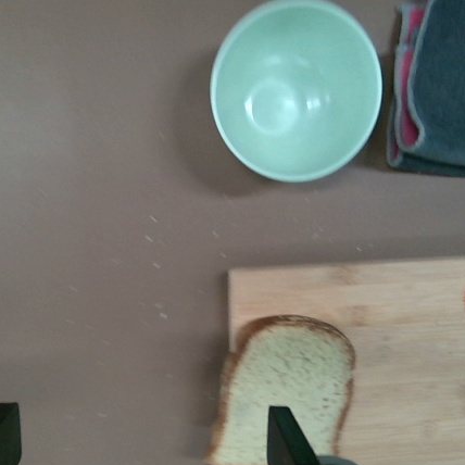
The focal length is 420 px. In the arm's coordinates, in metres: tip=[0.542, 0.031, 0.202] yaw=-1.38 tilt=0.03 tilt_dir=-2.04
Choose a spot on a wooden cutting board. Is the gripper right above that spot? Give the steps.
Wooden cutting board: pixel (419, 418)
Going straight down, the gripper lands at: (155, 299)
Offset right in the image ≈ 0.238 m
Offset up in the image ≈ -0.112 m
Image right, in the arm's axes = (cos(yaw), sin(yaw)) = (cos(-1.38), sin(-1.38)) = (0.190, -0.982)
Image up, in the arm's axes = (-sin(yaw), cos(yaw)) = (0.982, 0.190)
Move = offset right * image right + offset up * image up = 0.238 * (0.190, -0.982) + (-0.112) * (0.982, 0.190) = (-0.065, -0.255) m
New position = tip + move = (0.542, 0.031) + (-0.065, -0.255) = (0.477, -0.224) m
Length of the move = sqrt((-0.065)^2 + (-0.255)^2) = 0.263 m
Lined up (within 0.02 m)? 0.263 >= 0.02, so no
